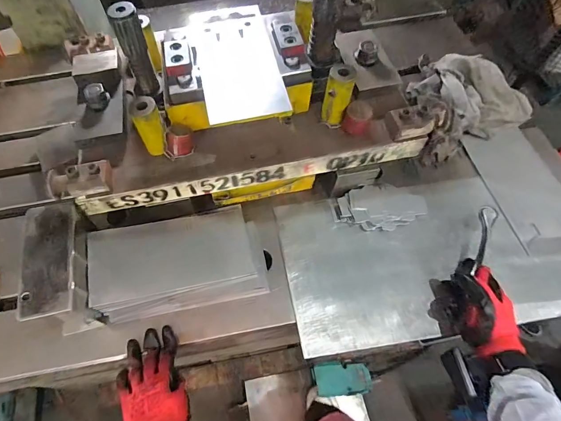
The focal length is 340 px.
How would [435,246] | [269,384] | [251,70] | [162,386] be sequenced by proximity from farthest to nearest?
1. [269,384]
2. [435,246]
3. [251,70]
4. [162,386]

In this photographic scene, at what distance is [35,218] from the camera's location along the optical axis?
0.478 m

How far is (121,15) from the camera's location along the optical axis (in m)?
0.435

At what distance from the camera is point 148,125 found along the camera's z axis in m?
0.486

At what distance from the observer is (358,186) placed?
656 mm

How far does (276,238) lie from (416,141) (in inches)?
11.37

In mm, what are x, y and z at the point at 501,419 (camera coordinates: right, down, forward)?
(249, 238, 448)

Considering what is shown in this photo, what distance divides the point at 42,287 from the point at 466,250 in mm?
672

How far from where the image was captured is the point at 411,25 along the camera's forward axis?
89.3 centimetres

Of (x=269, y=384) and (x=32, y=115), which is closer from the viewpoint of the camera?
(x=32, y=115)

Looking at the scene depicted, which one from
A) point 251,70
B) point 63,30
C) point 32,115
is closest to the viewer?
point 251,70

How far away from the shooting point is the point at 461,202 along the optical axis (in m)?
0.690

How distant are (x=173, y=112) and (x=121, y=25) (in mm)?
144

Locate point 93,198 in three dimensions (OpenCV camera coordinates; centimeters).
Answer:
(-29.7, -2.0, 51.4)

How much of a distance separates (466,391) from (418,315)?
0.123 metres

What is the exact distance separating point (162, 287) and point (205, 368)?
2.596ft

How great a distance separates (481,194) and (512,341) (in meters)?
0.293

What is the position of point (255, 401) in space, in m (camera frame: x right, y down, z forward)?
(-0.095, 0.660, 1.254)

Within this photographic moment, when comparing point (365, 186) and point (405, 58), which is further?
point (405, 58)

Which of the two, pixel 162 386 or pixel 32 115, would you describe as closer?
pixel 162 386

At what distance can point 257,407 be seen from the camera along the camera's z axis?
1250mm

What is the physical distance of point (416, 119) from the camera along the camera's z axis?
0.568 metres

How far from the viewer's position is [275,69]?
530 mm
